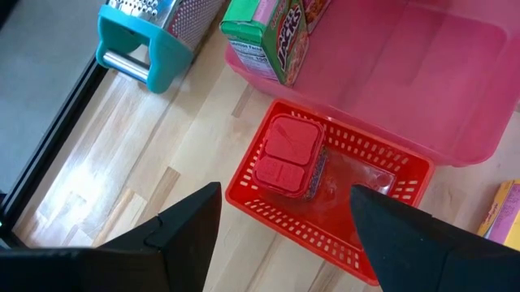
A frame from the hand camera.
**Question:** How much reach is still needed along the approach axis to get level with the red basket seen at <406, 165>?
[A] 7 inches [B] 5 inches [C] 3 inches
**Answer:** [B] 5 inches

**Question:** Give me the side offset to the red basket seen at <406, 165>, measured from the fingertips.
[A] 5 inches left [B] 5 inches right
**Answer:** [B] 5 inches right

